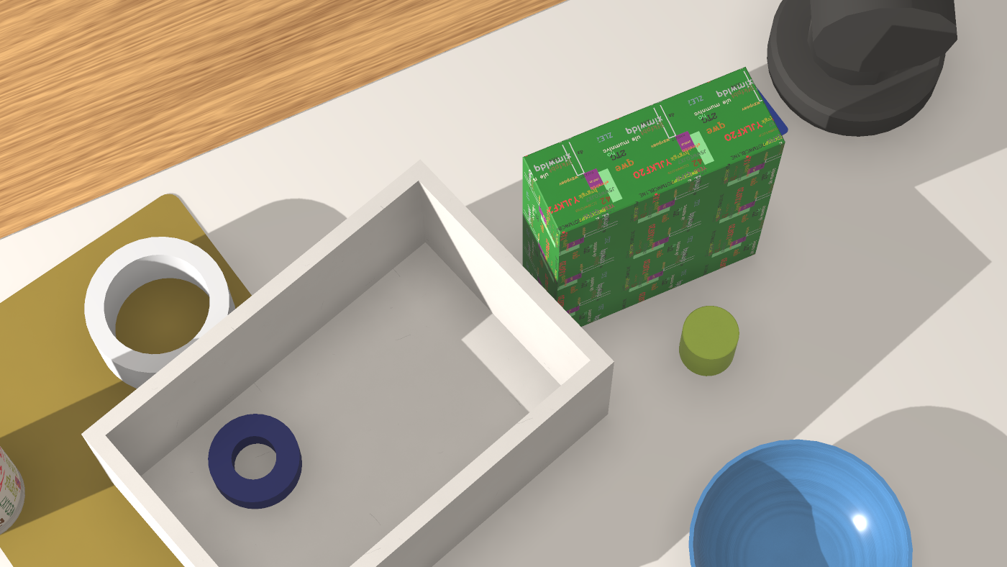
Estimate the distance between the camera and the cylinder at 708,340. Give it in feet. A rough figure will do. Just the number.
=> 5
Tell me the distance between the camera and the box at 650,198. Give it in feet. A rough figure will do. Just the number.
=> 5
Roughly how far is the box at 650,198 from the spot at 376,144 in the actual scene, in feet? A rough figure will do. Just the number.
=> 1
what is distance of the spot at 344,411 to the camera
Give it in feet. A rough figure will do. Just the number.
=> 5
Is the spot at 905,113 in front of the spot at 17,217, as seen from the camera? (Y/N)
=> Y
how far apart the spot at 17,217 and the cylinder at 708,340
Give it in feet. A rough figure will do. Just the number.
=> 4
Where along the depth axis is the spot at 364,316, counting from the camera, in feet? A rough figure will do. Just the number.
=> 5
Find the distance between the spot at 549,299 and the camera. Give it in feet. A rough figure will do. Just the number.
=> 5
